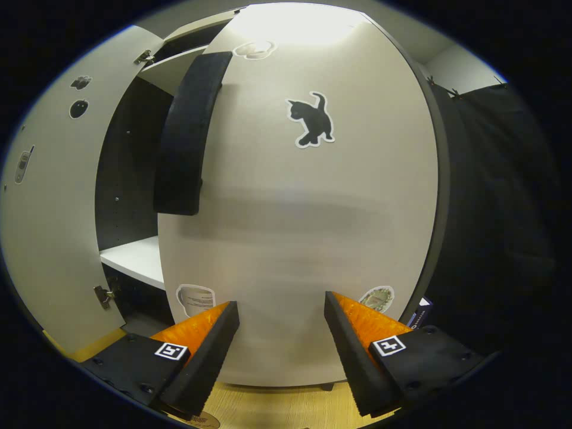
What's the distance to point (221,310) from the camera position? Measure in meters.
0.125 meters.
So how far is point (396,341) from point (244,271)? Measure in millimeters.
127 millimeters.
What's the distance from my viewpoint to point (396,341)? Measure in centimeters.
6.0 centimeters.
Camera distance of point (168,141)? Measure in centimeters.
10.9 centimeters.
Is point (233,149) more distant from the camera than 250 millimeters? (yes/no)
No.
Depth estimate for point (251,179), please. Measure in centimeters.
14.2 centimeters.
